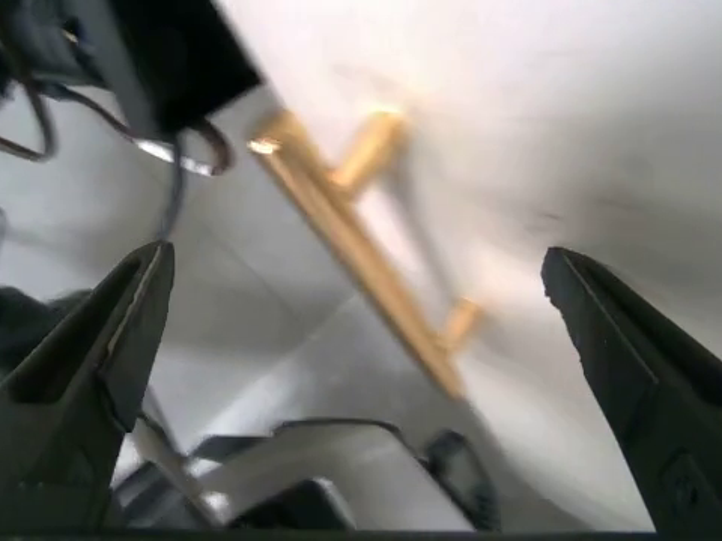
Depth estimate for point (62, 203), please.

about 568 mm

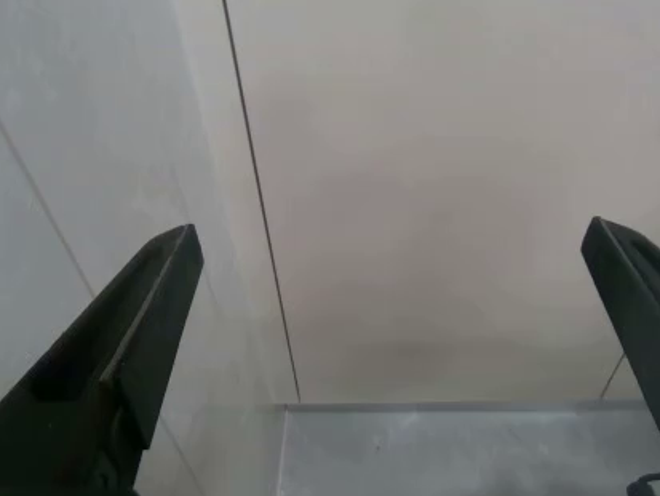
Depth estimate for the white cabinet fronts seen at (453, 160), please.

about 412 mm

